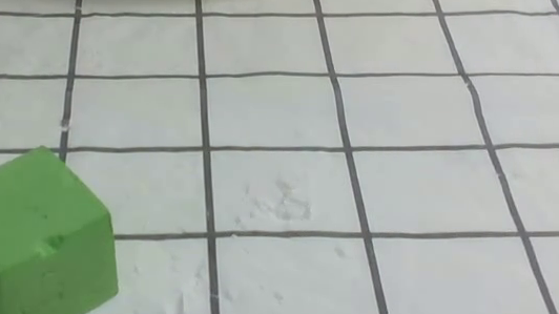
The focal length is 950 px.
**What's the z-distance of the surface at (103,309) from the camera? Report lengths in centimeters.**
Roughly 26.4 cm.

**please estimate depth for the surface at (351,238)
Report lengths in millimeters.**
292 mm, roughly.

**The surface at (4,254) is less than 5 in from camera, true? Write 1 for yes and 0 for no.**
0

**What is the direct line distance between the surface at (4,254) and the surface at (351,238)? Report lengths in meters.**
approx 0.109 m

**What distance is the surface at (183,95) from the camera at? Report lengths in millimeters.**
The surface at (183,95) sits about 338 mm away.

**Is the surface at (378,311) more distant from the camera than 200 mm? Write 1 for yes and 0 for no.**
1

